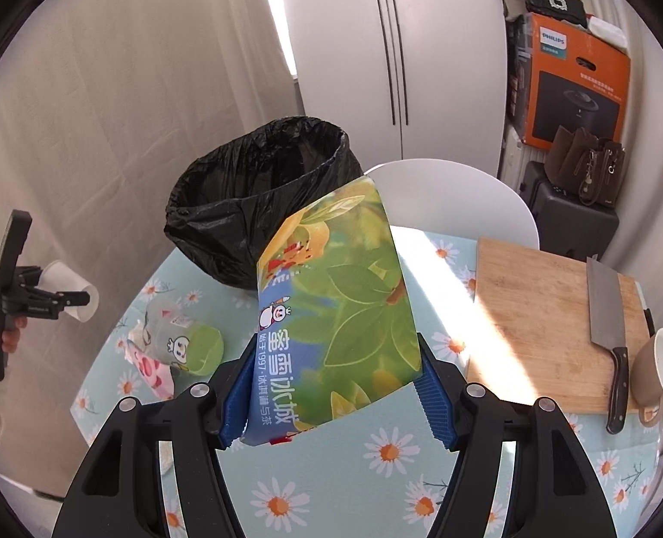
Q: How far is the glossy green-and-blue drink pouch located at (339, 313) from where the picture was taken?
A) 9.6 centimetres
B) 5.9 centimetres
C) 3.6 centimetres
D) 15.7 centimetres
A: A)
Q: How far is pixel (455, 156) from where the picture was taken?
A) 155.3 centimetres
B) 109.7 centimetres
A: B)
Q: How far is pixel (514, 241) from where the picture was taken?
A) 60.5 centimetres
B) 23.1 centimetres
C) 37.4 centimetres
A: C)
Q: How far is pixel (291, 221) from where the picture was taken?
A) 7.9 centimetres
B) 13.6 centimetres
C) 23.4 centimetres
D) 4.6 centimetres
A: B)
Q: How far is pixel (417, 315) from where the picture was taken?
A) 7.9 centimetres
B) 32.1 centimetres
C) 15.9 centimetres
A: B)
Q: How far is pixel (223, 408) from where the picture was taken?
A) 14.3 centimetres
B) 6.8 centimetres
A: B)
